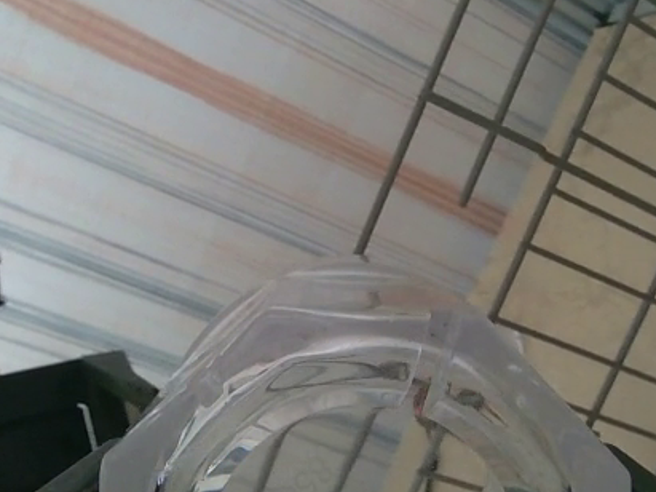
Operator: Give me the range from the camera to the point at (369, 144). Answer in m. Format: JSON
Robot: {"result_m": 0.699}
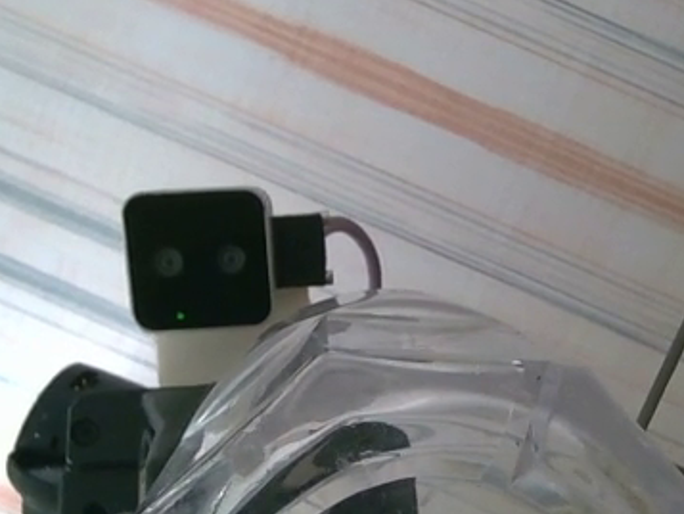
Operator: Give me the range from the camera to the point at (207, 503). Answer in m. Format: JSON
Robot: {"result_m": 0.081}
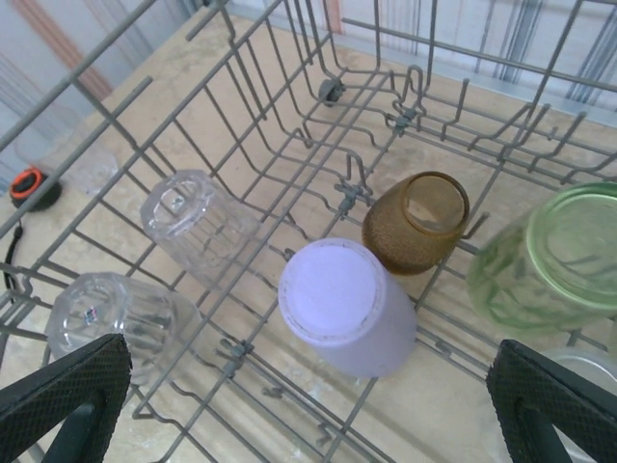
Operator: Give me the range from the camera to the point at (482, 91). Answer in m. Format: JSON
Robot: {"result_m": 0.463}
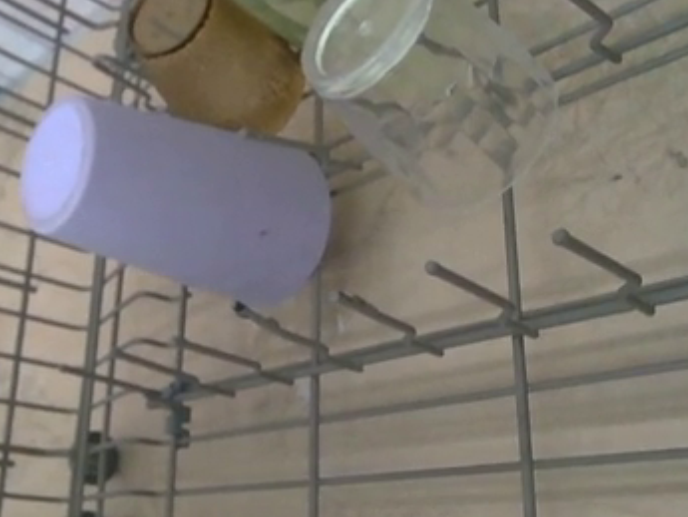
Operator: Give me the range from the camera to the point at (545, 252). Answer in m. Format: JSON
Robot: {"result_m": 0.354}
